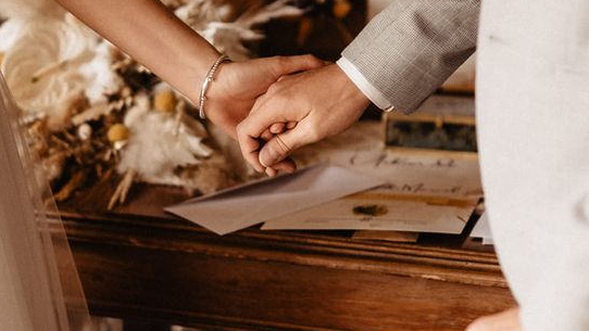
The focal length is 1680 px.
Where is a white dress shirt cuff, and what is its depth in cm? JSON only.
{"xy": [364, 85], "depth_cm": 164.3}
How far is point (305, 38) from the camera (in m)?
2.06
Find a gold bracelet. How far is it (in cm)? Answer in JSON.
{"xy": [209, 83], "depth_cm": 171.0}
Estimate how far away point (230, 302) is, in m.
1.72
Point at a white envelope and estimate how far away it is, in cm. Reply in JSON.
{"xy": [271, 198], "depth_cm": 179.9}
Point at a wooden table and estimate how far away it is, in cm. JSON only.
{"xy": [287, 287], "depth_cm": 169.9}
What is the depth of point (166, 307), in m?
1.75
